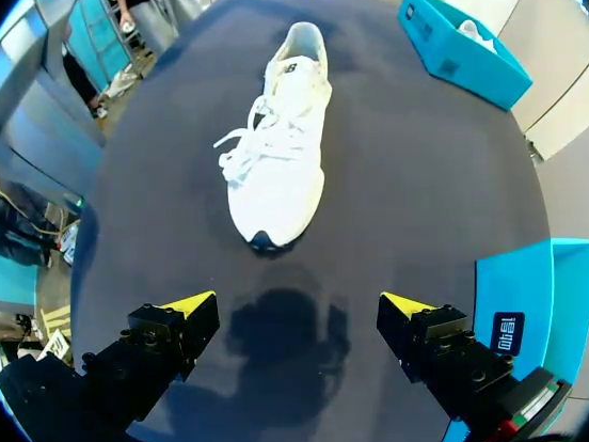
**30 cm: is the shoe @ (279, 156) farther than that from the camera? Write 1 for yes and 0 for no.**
0

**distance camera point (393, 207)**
27.1 cm.

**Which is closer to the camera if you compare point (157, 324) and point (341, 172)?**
Point (157, 324).

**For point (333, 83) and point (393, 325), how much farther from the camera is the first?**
24.5 cm.

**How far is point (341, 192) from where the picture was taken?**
27.5 cm.

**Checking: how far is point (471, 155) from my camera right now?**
30.1 cm.

